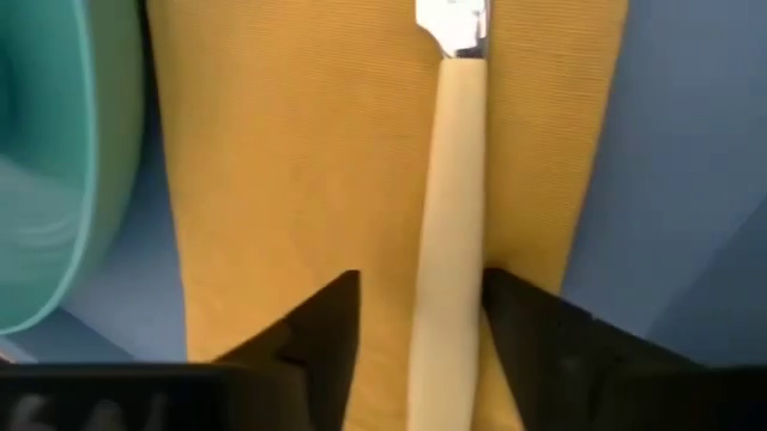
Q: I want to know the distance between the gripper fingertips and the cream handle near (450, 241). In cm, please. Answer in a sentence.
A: Right now, the cream handle near (450, 241) is 2.5 cm from the gripper tips.
